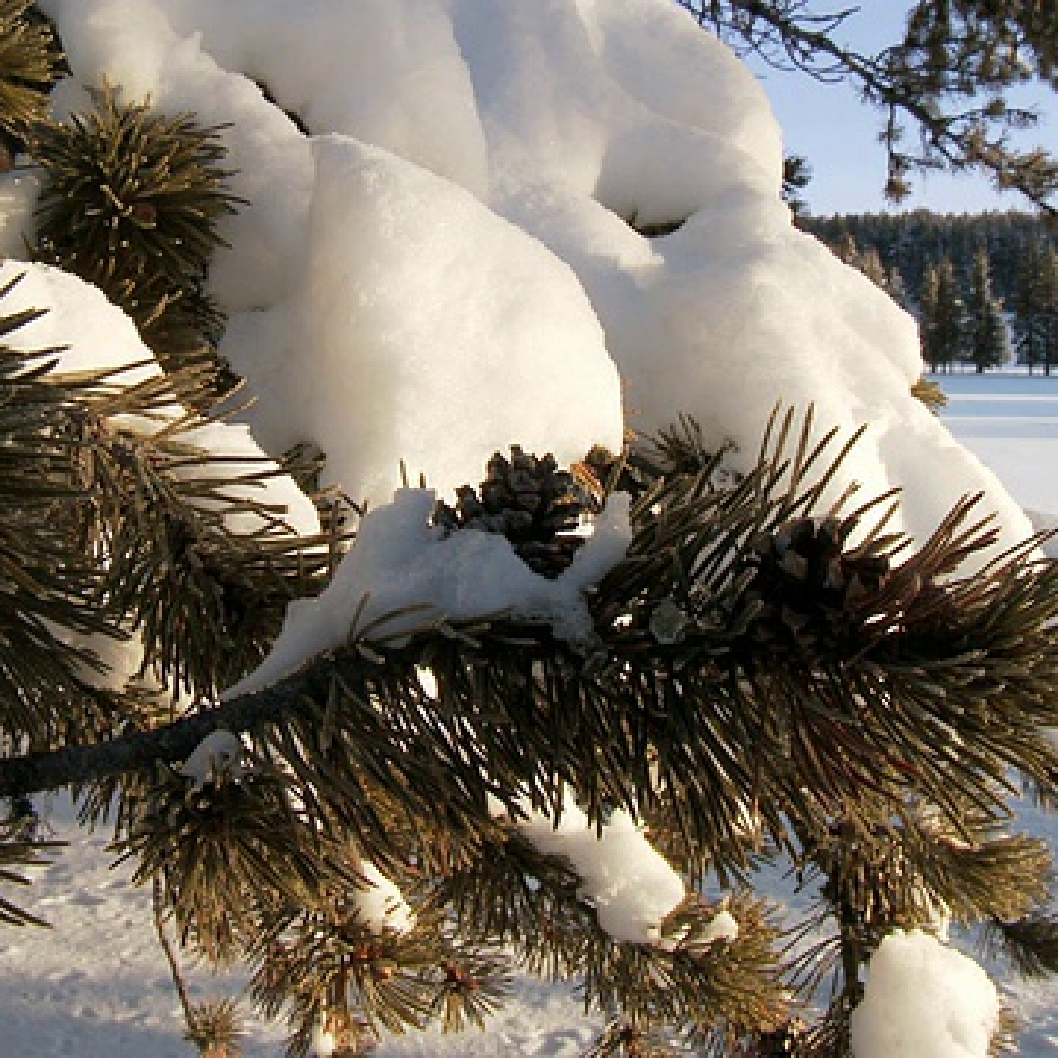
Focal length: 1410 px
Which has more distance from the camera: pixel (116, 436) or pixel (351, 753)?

pixel (116, 436)

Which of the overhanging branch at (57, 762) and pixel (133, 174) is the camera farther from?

pixel (133, 174)

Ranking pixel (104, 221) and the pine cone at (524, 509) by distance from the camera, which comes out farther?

pixel (104, 221)

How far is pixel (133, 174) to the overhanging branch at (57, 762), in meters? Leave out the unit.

0.28

